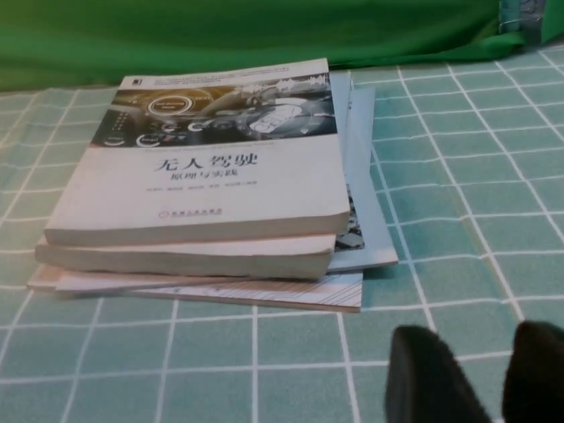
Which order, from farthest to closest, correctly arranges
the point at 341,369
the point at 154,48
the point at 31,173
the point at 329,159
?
the point at 154,48 > the point at 31,173 > the point at 329,159 > the point at 341,369

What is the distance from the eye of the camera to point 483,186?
0.414 metres

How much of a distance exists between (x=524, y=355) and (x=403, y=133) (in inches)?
15.51

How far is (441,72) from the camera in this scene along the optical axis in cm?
57.8

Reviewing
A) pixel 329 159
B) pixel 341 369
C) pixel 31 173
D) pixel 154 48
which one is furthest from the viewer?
pixel 154 48

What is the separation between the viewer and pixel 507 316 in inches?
12.36

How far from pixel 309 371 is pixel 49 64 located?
0.459 meters

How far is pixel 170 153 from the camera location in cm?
40.1

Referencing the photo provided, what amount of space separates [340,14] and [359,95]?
96 mm

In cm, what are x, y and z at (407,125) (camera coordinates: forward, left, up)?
(49.9, -10.1, 7.0)

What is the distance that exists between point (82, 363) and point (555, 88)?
0.433 metres

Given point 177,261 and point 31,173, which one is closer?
point 177,261

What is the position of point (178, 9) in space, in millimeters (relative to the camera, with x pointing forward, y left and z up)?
(583, 100, 196)

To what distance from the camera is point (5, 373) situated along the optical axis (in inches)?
12.31

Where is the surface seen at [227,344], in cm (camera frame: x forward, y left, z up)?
(31.5, 2.9, -6.9)

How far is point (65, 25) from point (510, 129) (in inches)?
16.73

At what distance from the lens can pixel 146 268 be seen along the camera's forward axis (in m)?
0.350

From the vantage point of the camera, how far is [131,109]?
468mm

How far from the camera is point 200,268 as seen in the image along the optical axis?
1.123 ft

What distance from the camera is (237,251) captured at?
0.332m

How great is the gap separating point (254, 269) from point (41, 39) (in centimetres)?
40.4

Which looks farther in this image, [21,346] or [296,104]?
[296,104]

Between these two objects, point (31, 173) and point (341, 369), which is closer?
point (341, 369)
